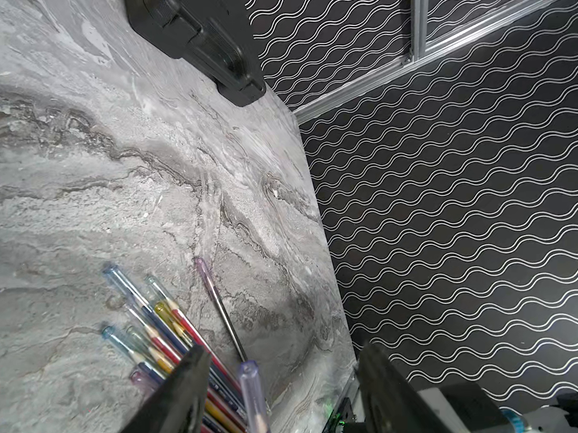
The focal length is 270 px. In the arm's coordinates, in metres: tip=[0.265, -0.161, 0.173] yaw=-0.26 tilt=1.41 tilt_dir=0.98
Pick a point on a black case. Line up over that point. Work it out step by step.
Black case: at (189, 16)
Spot straight below the gripper: (29, 400)
Gap right in the picture: about -0.064 m, after correcting for the viewing angle (in raw pixels, the point is right of the landing spot)
Gap up in the picture: about 0.335 m
Picture right, in the arm's axes = (cos(yaw), sin(yaw)) = (cos(-0.26), sin(-0.26)) = (0.966, -0.257)
Picture up, in the arm's axes = (-sin(yaw), cos(yaw)) = (0.257, 0.966)
Move = gap right * picture right + gap up * picture up = -0.064 * (0.966, -0.257) + 0.335 * (0.257, 0.966) = (0.024, 0.340) m
Target = tip + move = (0.265, -0.161) + (0.024, 0.340) = (0.289, 0.179) m
Distance to move = sqrt(0.024^2 + 0.340^2) = 0.341 m
Lined up to begin with (within 0.02 m)? 0.341 >= 0.02, so no
